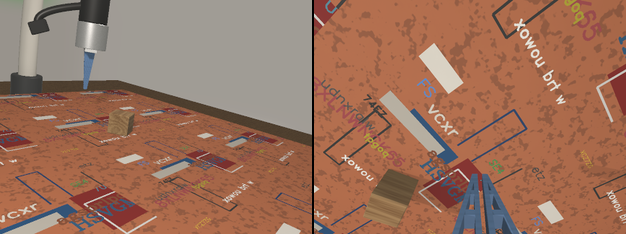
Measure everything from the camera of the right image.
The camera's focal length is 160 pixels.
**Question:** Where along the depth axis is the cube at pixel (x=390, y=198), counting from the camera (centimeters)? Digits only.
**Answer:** 16.6

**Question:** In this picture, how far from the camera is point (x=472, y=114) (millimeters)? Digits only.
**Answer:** 169

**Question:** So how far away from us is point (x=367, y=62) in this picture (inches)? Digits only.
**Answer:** 5.9

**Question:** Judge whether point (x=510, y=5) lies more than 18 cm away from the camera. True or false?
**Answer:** False.

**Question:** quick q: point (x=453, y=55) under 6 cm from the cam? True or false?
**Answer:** False.

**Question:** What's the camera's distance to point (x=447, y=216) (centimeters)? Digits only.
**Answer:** 22.7

